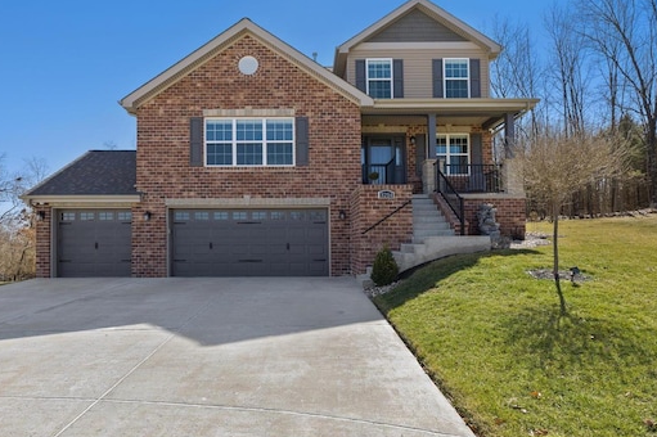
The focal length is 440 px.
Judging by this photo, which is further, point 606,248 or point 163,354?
point 606,248

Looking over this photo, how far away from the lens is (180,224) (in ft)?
46.8

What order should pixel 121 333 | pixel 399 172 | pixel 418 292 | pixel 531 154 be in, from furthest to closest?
pixel 399 172 > pixel 531 154 > pixel 418 292 > pixel 121 333

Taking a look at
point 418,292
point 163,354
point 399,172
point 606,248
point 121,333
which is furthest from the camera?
point 399,172

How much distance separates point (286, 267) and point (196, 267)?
292 cm

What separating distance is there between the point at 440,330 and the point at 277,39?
37.3 feet

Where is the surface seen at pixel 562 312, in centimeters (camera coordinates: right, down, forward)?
(311, 126, 602)

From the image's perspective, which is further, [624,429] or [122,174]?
[122,174]

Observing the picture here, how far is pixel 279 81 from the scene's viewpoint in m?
14.4

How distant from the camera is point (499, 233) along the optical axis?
12.9 meters

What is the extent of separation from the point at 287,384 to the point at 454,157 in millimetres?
14243

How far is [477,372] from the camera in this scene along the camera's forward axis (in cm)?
461

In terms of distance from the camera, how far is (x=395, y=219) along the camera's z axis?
12.0 metres

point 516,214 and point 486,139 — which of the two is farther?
point 486,139

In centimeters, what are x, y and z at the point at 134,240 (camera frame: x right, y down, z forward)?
(-622, 72, 1395)

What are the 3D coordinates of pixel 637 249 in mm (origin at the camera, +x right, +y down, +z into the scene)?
(6679, 689, 9888)

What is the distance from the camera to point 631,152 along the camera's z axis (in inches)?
839

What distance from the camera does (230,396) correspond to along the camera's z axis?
4.17 m

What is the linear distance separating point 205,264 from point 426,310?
8.90 metres

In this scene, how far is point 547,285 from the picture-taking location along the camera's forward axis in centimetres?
737

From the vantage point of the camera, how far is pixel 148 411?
3.82 metres

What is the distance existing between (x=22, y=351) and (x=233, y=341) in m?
2.73

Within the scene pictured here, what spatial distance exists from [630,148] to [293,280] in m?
19.5
